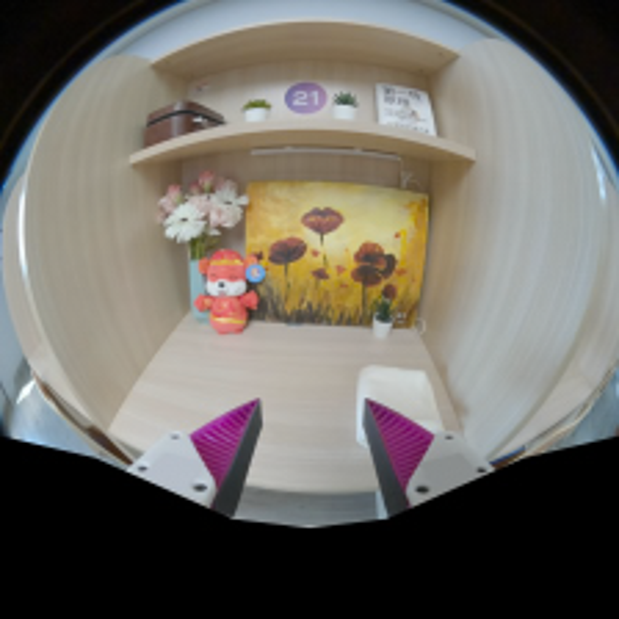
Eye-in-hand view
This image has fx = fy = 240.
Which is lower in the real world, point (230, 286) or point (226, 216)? Point (230, 286).
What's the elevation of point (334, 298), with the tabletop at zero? 8.3 cm.
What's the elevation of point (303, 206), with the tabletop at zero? 32.1 cm.
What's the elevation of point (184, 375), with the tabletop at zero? 0.0 cm.
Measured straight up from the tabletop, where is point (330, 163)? 44.3 cm.
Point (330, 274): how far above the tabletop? 14.8 cm.
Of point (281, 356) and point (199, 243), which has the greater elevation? Point (199, 243).
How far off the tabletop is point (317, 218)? 29.1 cm.
